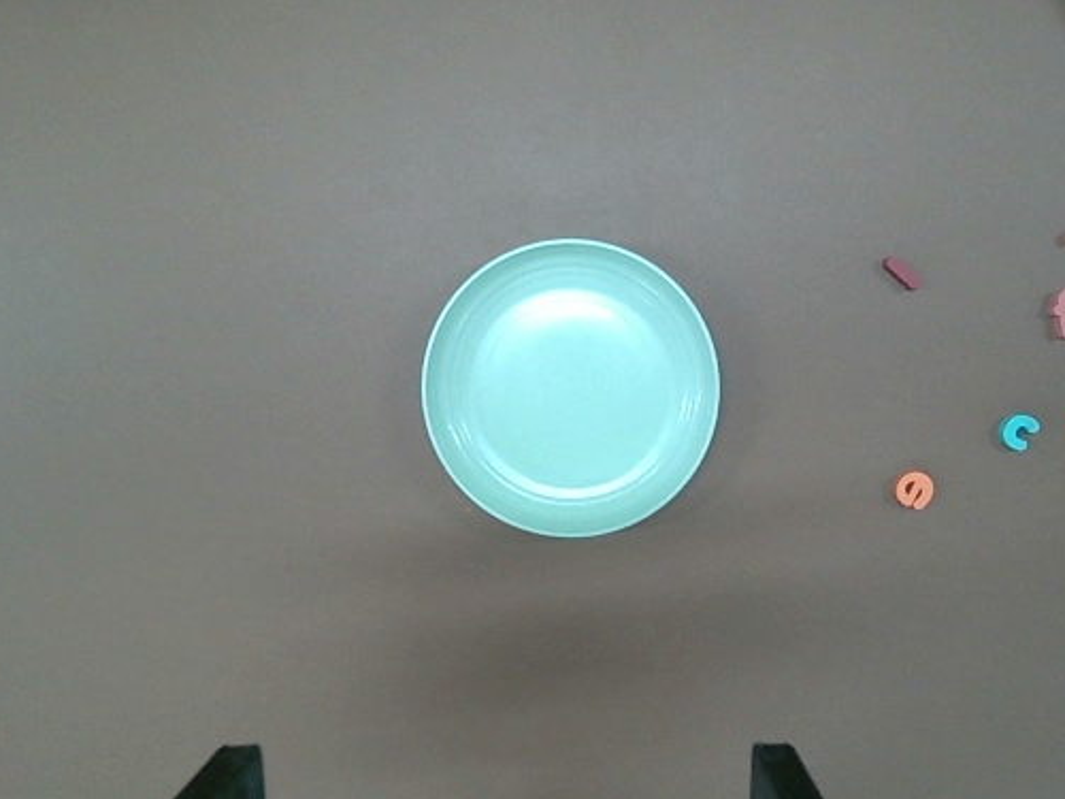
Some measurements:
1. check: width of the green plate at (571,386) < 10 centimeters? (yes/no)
No.
